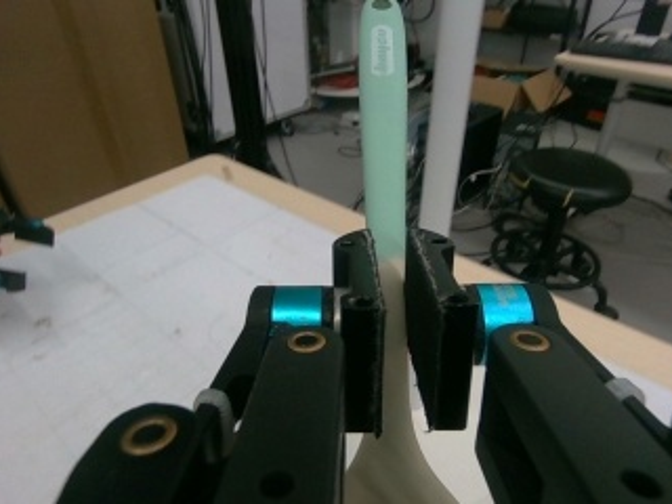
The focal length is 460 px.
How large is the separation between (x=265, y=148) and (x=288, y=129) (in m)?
1.269

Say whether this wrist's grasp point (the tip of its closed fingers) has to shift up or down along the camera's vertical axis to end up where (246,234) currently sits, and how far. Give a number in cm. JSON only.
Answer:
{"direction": "up", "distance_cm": 3.2}

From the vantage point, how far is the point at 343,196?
2.125 metres

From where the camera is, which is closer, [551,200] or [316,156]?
[551,200]

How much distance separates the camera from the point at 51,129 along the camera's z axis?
5.977 feet

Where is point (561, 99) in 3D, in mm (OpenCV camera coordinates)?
(1300, -877, 2596)

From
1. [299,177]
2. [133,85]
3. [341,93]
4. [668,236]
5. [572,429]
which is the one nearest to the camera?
[572,429]

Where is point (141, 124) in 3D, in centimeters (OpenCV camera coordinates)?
(-88.8, -58.2, 209.3)

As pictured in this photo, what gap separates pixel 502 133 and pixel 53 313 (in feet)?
5.358

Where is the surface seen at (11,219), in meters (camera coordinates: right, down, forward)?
(-0.356, -0.036, 0.501)

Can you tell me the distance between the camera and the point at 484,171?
178.2cm

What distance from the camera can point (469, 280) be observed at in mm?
547

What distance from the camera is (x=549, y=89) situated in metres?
2.501

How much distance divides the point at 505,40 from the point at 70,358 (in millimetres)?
3245

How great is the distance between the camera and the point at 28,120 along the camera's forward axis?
175.1cm

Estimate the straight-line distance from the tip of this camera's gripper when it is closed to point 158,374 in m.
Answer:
0.395

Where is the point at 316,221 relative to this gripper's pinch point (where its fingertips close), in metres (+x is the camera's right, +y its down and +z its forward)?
(-0.039, -0.052, 0.566)

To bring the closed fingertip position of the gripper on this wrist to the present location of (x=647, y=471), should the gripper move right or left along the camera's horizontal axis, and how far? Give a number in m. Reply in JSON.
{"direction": "right", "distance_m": 0.021}

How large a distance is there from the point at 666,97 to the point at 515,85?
89.1 centimetres

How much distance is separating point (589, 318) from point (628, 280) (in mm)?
1258

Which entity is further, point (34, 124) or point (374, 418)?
point (34, 124)

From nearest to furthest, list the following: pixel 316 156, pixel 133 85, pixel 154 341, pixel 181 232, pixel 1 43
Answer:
pixel 154 341, pixel 181 232, pixel 1 43, pixel 133 85, pixel 316 156

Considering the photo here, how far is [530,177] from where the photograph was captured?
1180 millimetres

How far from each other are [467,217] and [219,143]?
4.377ft

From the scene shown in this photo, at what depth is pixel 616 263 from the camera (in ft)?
5.243

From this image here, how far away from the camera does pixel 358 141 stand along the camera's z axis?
8.690 ft
